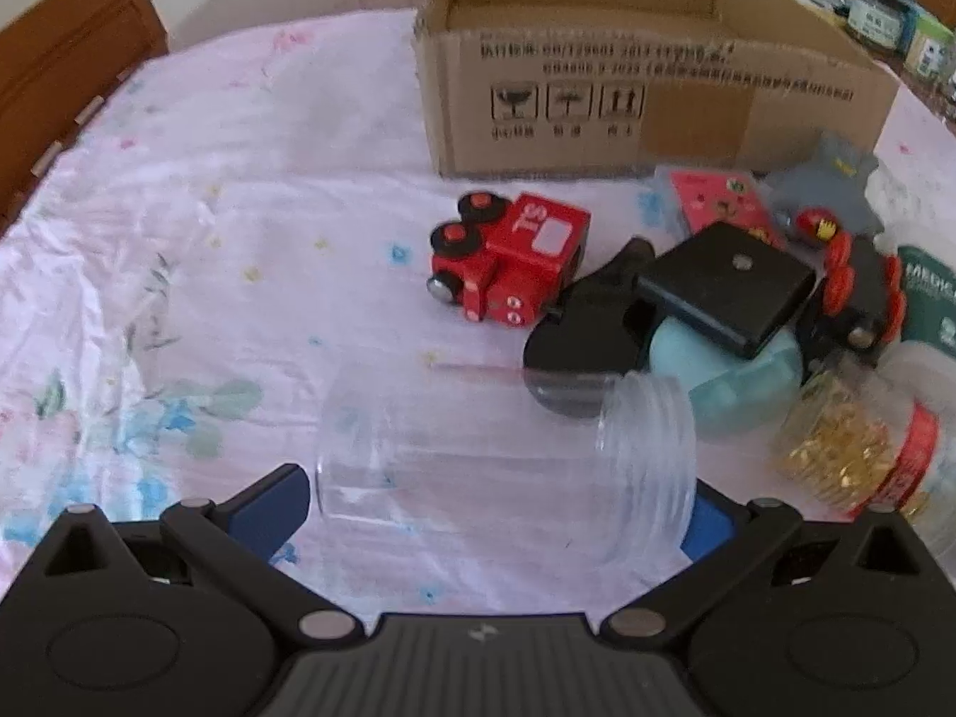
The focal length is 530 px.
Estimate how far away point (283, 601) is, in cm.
6.3
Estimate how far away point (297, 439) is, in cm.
17.0
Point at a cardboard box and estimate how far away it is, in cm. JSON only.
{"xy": [560, 56], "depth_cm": 19.1}
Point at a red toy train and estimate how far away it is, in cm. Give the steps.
Position in the image: (506, 260)
Endpoints: (499, 322), (513, 201)
Span in pixels = sqrt((513 - 499)**2 + (322 - 201)**2) = 122 px
Actual span ~ 4.6 cm
Depth = focal length * actual span / span in pixels = 530 * 4.6 / 122 = 20.0 cm
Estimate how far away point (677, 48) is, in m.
0.187
